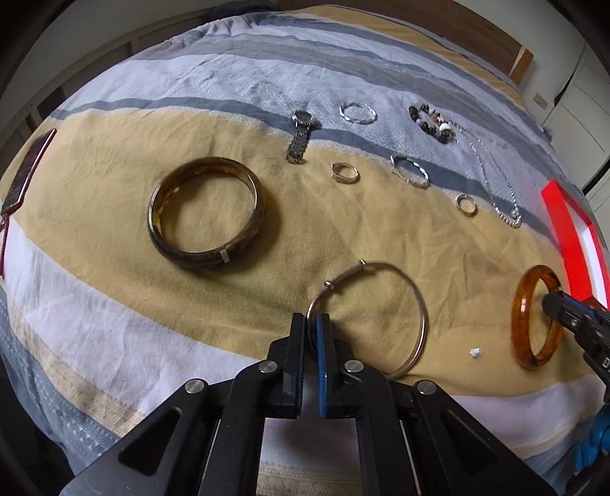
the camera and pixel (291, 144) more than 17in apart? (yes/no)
no
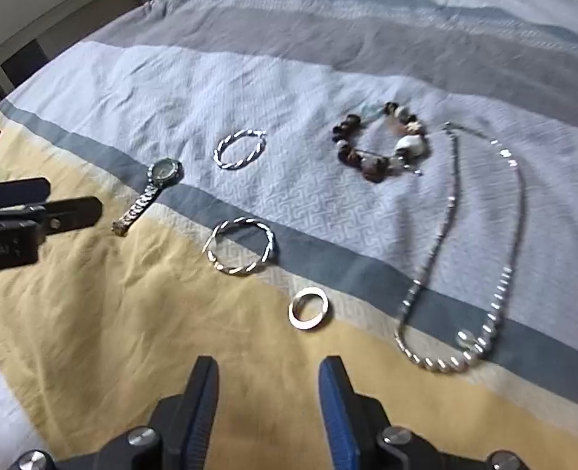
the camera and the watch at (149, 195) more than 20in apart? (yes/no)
no
